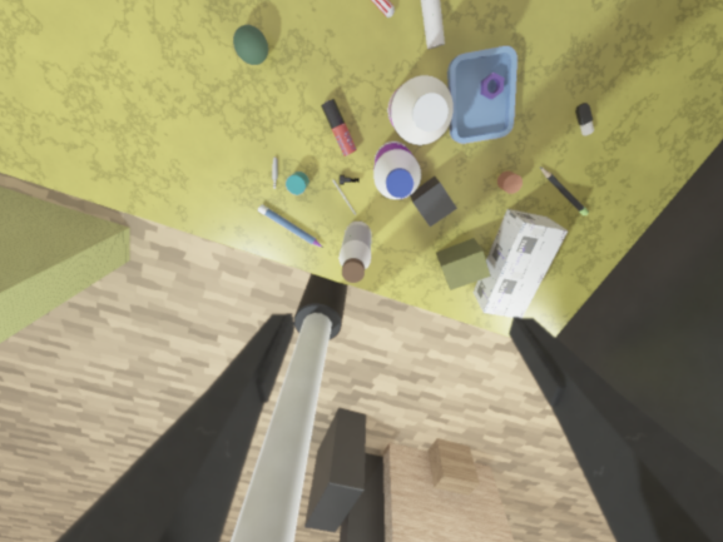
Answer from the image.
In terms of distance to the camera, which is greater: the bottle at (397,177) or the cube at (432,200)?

the cube

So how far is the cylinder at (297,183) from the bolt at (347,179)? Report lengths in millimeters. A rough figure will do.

roughly 73 mm

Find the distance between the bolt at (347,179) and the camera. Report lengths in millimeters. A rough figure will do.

roughly 463 mm

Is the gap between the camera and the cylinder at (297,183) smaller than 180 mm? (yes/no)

no

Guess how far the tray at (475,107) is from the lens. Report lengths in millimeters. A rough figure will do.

roughly 417 mm

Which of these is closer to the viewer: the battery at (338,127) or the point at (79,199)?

the battery at (338,127)

